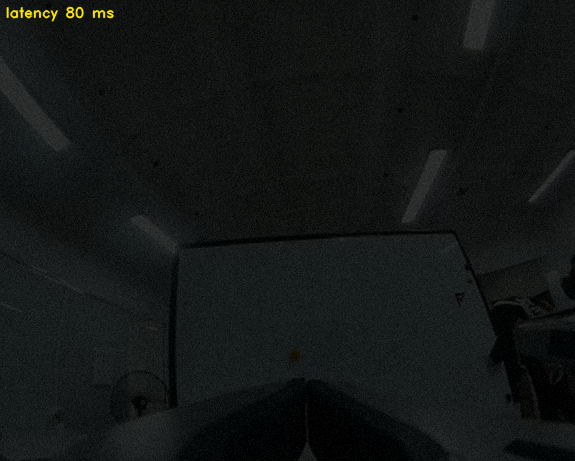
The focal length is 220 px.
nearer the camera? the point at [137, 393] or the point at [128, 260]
The point at [137, 393] is the nearer one.
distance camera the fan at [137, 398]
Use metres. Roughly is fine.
It's roughly 2.5 m from the lens.
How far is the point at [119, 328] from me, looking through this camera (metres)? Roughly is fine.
Approximately 3.0 m.
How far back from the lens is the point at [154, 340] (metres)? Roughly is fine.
Roughly 3.7 m from the viewpoint.
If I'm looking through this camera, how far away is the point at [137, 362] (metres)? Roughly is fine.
3.1 m.
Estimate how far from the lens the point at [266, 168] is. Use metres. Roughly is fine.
The camera is 3.2 m from the point at [266, 168].
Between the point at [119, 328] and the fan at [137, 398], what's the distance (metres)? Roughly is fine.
They're about 1.2 m apart.
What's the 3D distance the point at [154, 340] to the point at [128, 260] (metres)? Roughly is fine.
Roughly 1.6 m.
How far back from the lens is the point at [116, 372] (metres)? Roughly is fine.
It's about 2.7 m away.
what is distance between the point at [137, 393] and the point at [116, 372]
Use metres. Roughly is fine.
That's roughly 0.5 m.
